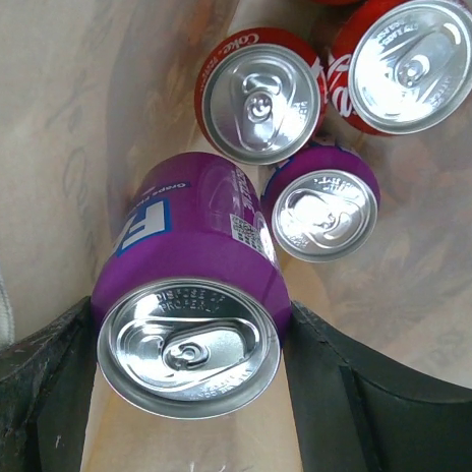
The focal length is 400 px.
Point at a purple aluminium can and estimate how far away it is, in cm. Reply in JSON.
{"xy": [191, 302], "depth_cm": 10.8}
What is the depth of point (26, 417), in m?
0.074
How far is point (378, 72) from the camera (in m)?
0.172
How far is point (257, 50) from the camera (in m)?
0.172
